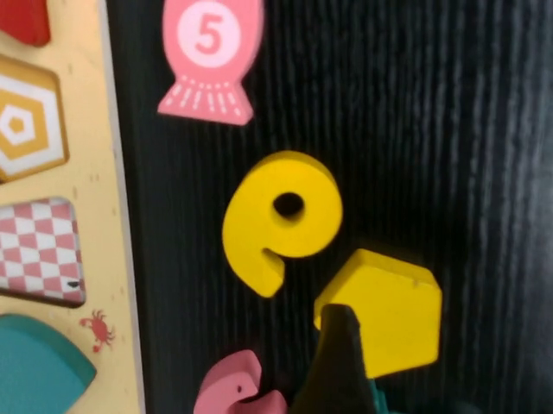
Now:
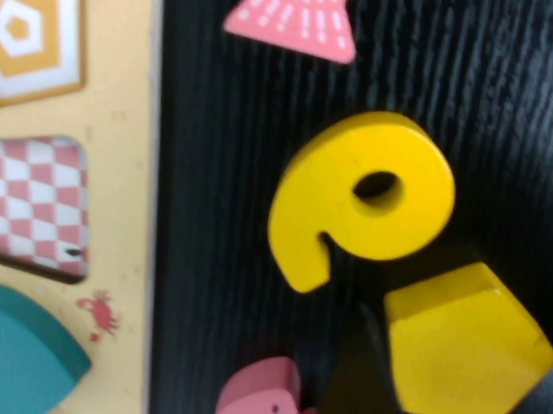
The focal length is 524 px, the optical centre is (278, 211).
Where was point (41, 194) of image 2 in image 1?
[45, 242]
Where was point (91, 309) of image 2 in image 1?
[91, 326]
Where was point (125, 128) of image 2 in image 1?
[100, 186]
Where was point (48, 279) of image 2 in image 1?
[56, 306]
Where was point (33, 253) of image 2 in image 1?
[43, 288]
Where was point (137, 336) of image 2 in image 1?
[129, 344]
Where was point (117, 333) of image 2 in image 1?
[112, 343]
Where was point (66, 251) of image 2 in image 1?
[68, 283]
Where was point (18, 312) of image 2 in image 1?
[36, 334]
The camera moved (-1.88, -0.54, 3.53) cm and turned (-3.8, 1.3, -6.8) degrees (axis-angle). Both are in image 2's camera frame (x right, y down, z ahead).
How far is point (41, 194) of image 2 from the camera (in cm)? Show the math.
In image 1: (45, 242)
Lens distortion: small
With the camera's turn undone = (45, 242) rotated by (3.8, -1.3, 6.8) degrees = (31, 179)
Shift in y = 179 - 194 = -15 px
Pixels from centre = 179 - 211 = -32 px
Depth = (focal length * move down - pixels from centre * move ahead) / shift = (524 * (-0.54) - (-32) * 3.53) / (-15) = (-282.96 - (-112.96)) / (-15) = -170 / (-15) = 11.3 cm
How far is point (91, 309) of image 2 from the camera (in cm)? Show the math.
In image 1: (91, 326)
Lens distortion: small
With the camera's turn undone = (91, 326) rotated by (3.8, -1.3, 6.8) degrees = (69, 267)
Shift in y = 267 - 309 = -42 px
Pixels from centre = 267 - 211 = 56 px
Depth = (focal length * move down - pixels from centre * move ahead) / shift = (524 * (-0.54) - 56 * 3.53) / (-42) = (-282.96 - 197.68) / (-42) = -480.64 / (-42) = 11.4 cm
